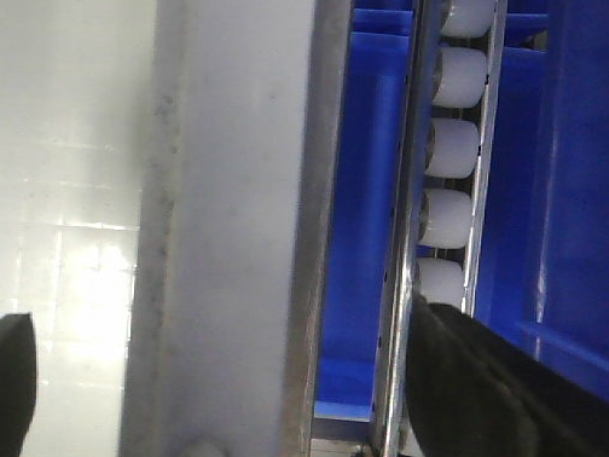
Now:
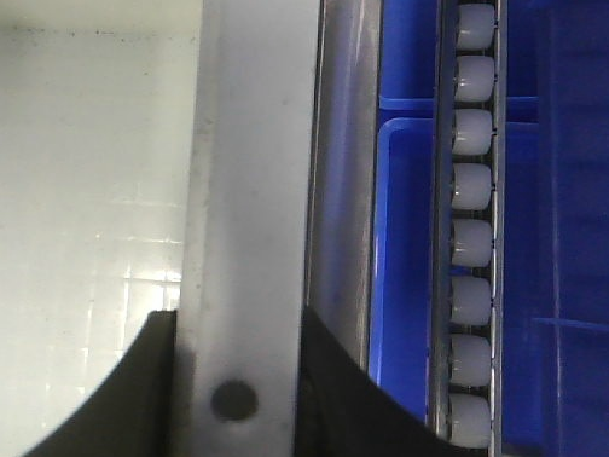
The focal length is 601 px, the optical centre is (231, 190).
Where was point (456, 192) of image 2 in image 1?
[434, 153]
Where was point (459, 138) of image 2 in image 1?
[444, 83]
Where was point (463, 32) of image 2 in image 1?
out of view
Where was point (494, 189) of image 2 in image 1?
[478, 148]
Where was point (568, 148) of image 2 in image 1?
[576, 106]
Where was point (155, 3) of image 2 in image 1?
out of view
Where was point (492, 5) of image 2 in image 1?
out of view
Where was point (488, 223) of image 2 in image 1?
[468, 190]
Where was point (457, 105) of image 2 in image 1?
[442, 38]
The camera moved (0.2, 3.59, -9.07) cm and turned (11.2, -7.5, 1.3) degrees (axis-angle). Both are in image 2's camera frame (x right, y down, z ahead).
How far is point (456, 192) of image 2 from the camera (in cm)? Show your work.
Same point in image 1: (434, 153)
Lens distortion: small
With the camera's turn undone = (434, 153) rotated by (-11.2, 7.5, -1.3) degrees = (529, 267)
Parallax in y = 267 − 192 = 75 px
Pixels from centre = 267 − 190 = 77 px
Depth = (focal length × move down − pixels from centre × move ahead) / parallax = (601 × 3.59 − 77 × (-9.07)) / 75 = (2157.59 − (-698.39)) / 75 = 2855.98 / 75 = 38.1 cm
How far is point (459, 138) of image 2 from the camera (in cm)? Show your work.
Same point in image 1: (444, 83)
Lens distortion: small
With the camera's turn undone = (444, 83) rotated by (-11.2, 7.5, -1.3) degrees = (532, 193)
Parallax in x = 532 − 459 = 73 px
Pixels from centre = 532 − 231 = 301 px
Depth = (focal length × move right − pixels from centre × move ahead) / parallax = (601 × 0.2 − 301 × (-9.07)) / 73 = (120.2 − (-2730.07)) / 73 = 2850.27 / 73 = 39.0 cm
